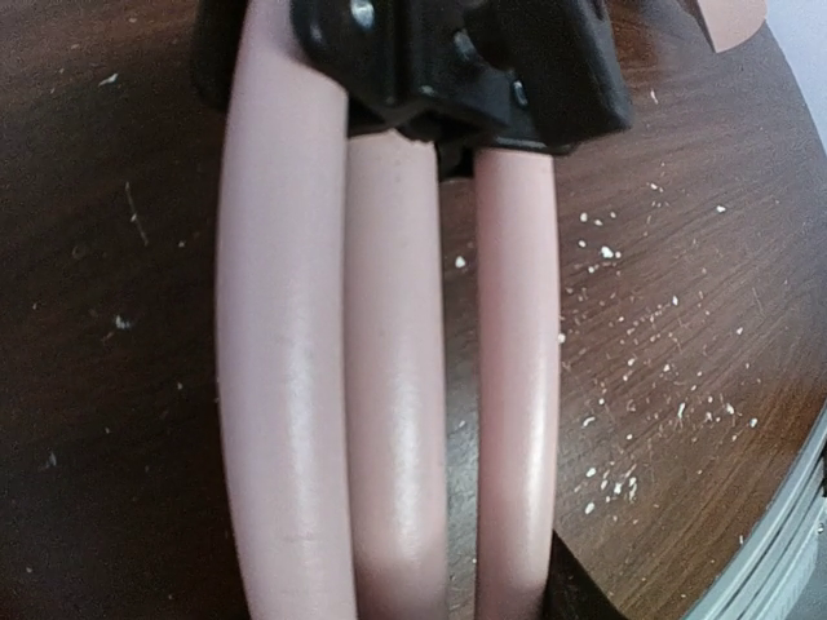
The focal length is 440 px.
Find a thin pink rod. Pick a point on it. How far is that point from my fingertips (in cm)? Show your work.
Where the fingertips would meet: pixel (429, 544), depth ≈ 9.3 cm
Thin pink rod: pixel (514, 181), depth ≈ 6.2 cm
Forward = object depth - fingertip depth = 6.2 - 9.3 = -3.1 cm
Right of the fingertips ≈ 1.2 cm
Down from the fingertips ≈ -7.3 cm
Total distance = √(forward² + right² + down²) = √((-3.1)² + 1.2² + (-7.3)²) = 8.0 cm
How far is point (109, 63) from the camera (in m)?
0.085
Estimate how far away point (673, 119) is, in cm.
17.9
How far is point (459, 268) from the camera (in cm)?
12.3
